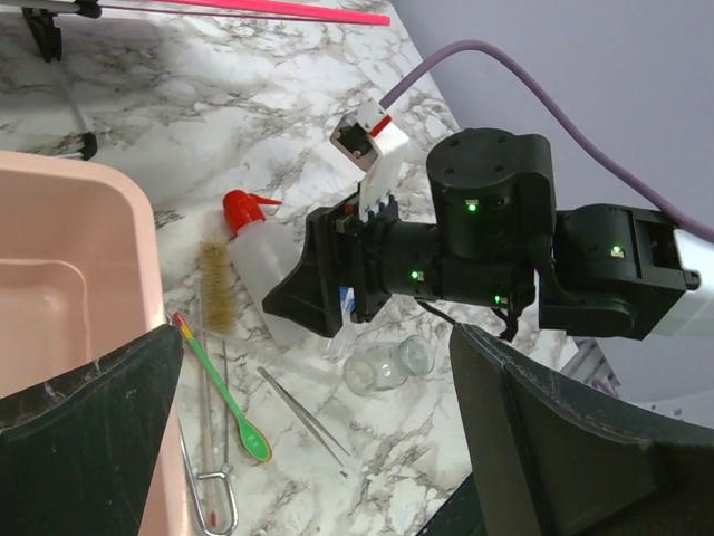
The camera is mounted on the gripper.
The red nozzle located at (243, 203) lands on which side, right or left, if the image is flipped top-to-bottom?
Left
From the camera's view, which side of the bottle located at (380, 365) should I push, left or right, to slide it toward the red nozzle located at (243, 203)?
Right
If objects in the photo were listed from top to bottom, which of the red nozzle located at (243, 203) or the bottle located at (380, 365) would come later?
The bottle
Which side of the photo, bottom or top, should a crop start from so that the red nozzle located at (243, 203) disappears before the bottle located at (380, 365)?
Top
